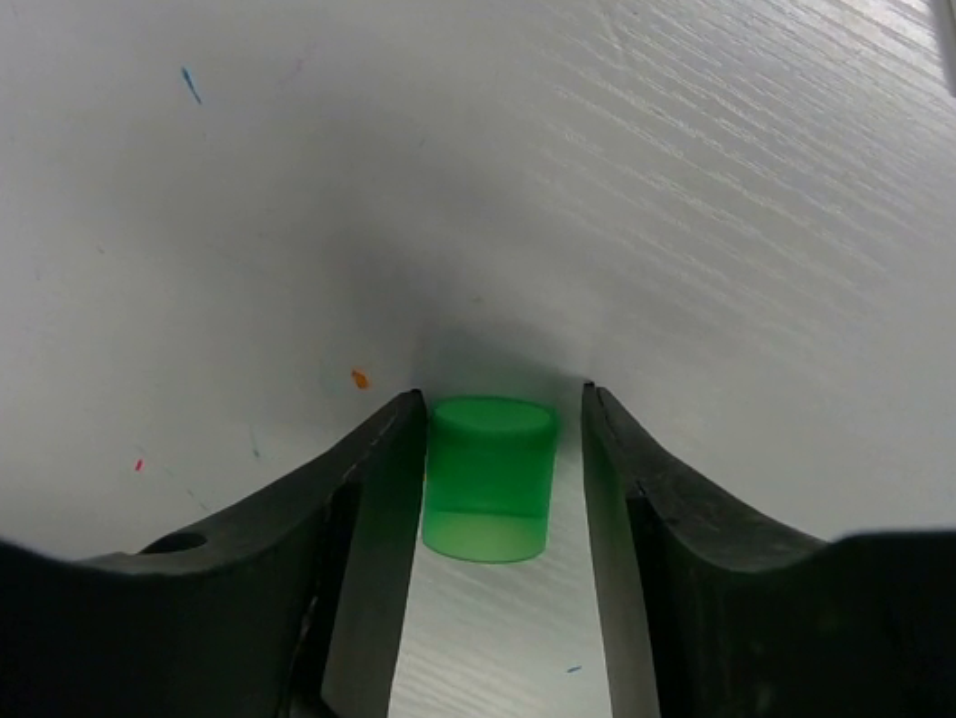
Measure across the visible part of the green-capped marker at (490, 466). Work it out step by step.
Physical size ≈ 3.3 cm
Edge pixels: (481, 562), (497, 398)
Size in the image = √((497 − 481)² + (562 − 398)²) = 165 px
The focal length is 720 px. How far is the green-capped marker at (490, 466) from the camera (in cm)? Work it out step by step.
Depth = focal length × physical size / size in the image = 720 × 3.3 / 165 = 14.4 cm
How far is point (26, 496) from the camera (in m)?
0.16
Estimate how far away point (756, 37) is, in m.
0.13
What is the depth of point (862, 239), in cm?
13.9
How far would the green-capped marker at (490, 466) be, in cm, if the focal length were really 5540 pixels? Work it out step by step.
Depth = focal length × physical size / size in the image = 5540 × 3.3 / 165 = 110.8 cm
